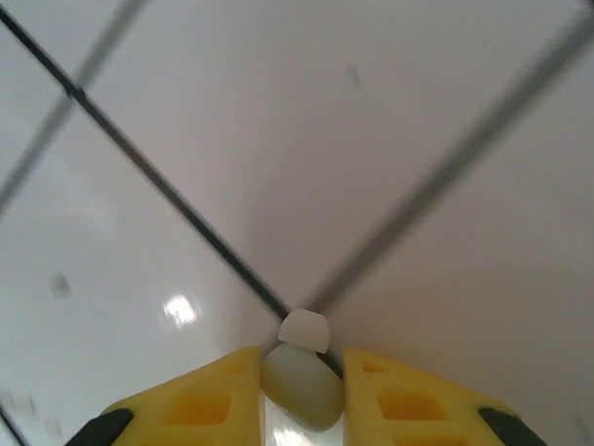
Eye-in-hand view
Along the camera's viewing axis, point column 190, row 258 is 108mm out.
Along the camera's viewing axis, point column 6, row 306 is 128mm out.
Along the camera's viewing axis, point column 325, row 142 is 97mm out.
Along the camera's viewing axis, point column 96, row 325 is 118mm out.
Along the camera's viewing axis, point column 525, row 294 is 84mm out.
